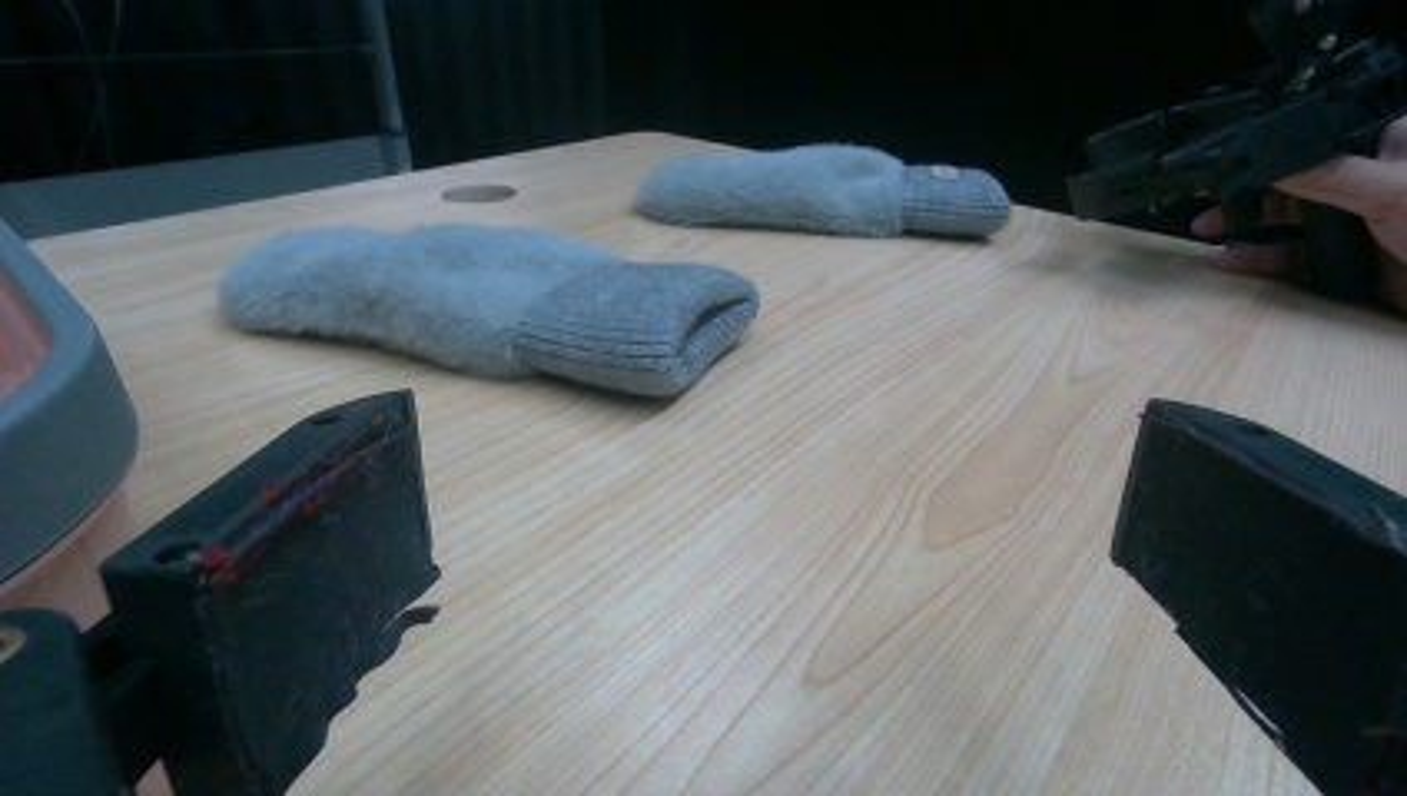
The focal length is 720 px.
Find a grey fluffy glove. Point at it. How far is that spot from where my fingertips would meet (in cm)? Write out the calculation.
Where the fingertips would meet: pixel (765, 446), depth ≈ 11.4 cm
Grey fluffy glove: pixel (499, 303), depth ≈ 26.8 cm
Forward = object depth − fingertip depth = 26.8 − 11.4 = 15.4 cm
Right of the fingertips ≈ -8.6 cm
Down from the fingertips ≈ -4.3 cm
Straight-line distance = √(forward² + right² + down²) = √(15.4² + (-8.6)² + (-4.3)²) = 18.2 cm
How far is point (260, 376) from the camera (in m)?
0.27
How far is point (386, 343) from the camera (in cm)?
28.2
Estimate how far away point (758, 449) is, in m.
0.23
